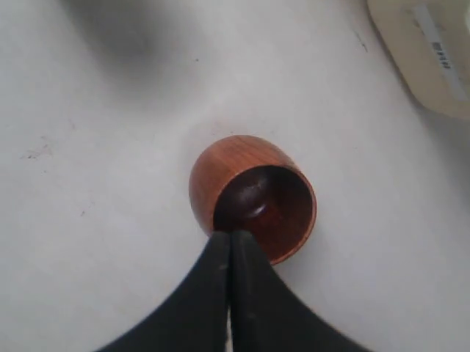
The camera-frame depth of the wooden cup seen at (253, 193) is 26.7 centimeters.
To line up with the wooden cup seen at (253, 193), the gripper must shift right.
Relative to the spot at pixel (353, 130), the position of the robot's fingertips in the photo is lower.
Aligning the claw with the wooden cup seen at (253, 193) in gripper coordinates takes 1.7 centimeters to the right and 4.5 centimeters down.
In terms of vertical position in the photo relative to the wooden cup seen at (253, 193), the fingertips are further down.
